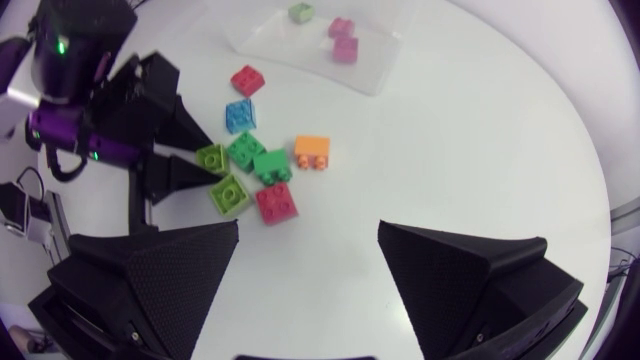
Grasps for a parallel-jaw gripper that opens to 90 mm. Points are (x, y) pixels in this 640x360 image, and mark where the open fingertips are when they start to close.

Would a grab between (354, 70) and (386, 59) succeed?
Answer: No

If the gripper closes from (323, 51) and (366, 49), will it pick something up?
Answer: Yes

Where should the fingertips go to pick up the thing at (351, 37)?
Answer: [[320, 29], [370, 44]]

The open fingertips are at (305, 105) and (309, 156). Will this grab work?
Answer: No

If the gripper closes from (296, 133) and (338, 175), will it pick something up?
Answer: Yes

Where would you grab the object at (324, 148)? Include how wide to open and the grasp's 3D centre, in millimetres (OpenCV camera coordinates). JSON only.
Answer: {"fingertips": [[313, 130], [319, 187]], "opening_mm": 63, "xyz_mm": [5, -11, 230]}

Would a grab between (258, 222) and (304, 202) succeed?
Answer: Yes

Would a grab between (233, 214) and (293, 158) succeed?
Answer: No

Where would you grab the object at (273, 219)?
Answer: [[247, 235], [313, 181]]

